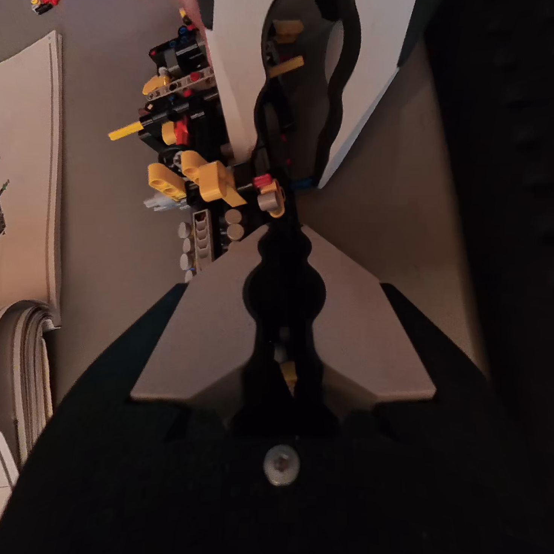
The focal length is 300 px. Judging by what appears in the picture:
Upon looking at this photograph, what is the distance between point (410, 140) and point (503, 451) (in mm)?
154

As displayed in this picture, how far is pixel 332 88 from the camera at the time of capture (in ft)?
0.41

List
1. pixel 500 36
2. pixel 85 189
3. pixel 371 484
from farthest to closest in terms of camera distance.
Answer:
pixel 85 189
pixel 500 36
pixel 371 484

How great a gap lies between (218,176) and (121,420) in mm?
84

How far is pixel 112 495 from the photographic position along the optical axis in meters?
0.05

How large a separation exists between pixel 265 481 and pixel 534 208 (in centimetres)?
14.5

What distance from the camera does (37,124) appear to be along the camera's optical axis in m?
0.25

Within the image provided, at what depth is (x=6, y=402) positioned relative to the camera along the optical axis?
0.18 metres

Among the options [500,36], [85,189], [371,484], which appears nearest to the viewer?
[371,484]

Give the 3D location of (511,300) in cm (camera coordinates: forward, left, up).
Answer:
(12.2, -9.7, -0.9)

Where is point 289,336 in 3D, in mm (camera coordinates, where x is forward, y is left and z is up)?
(134, -6, -24)

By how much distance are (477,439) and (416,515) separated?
21mm

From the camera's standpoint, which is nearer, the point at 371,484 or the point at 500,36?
the point at 371,484

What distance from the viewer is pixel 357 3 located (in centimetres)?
10.1

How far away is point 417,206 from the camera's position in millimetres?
154

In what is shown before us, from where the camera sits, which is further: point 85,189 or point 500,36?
point 85,189

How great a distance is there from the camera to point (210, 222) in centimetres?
13.8

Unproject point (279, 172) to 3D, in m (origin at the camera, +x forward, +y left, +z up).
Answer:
(0.151, -0.002, 0.055)

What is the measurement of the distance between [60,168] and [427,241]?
0.880 ft

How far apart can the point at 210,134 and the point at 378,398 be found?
0.473ft

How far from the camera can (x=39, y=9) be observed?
0.28m

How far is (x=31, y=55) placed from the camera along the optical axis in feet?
0.89
